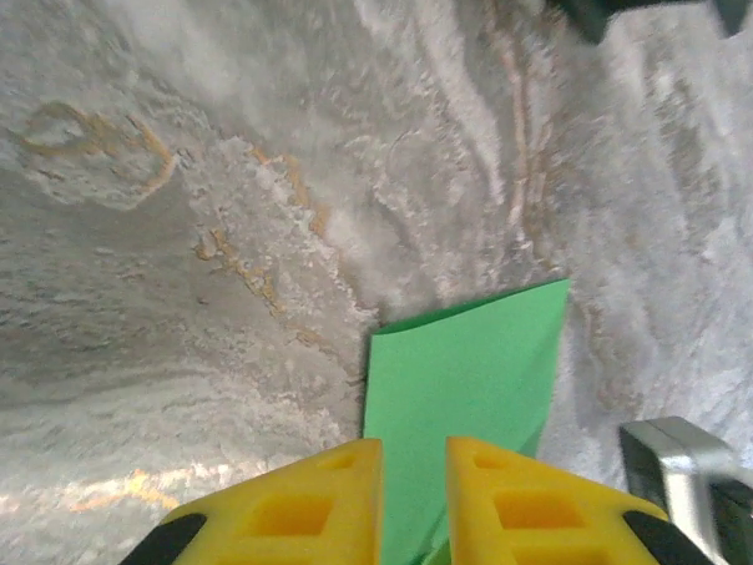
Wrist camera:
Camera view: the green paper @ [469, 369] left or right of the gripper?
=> Right.
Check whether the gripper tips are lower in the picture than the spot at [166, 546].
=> No.
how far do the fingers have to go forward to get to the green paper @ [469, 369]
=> 7 centimetres.
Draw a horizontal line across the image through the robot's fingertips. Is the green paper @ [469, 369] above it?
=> Yes.
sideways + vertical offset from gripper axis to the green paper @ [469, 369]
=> 2 centimetres to the right, then 3 centimetres down.
